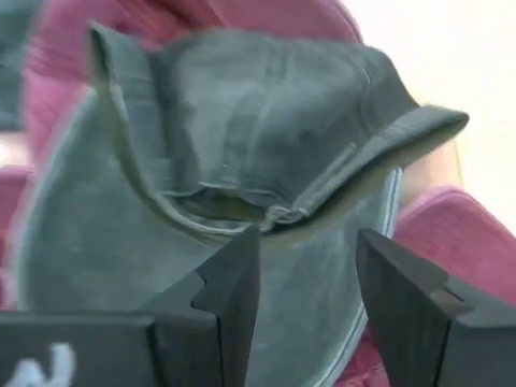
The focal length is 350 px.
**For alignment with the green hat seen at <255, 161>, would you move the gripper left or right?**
left

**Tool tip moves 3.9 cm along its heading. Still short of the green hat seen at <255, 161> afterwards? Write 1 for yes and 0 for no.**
1

